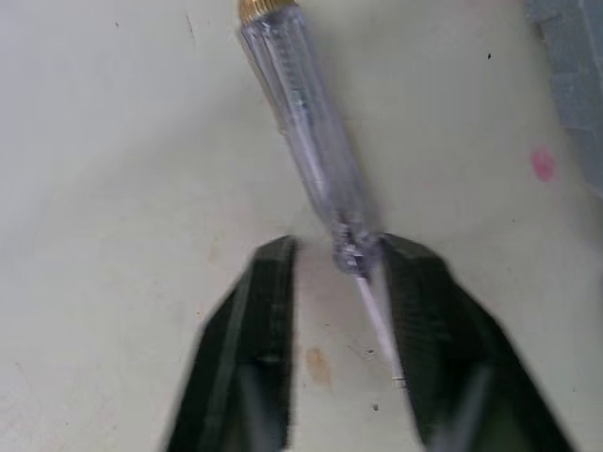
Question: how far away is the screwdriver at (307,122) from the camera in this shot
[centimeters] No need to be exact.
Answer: 9

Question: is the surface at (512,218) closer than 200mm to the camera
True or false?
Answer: True

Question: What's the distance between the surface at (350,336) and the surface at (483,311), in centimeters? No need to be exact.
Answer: 4

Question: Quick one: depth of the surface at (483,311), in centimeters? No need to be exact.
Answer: 7

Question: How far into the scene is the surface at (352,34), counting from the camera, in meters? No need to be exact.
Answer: 0.09

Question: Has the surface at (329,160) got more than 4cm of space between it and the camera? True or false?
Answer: True

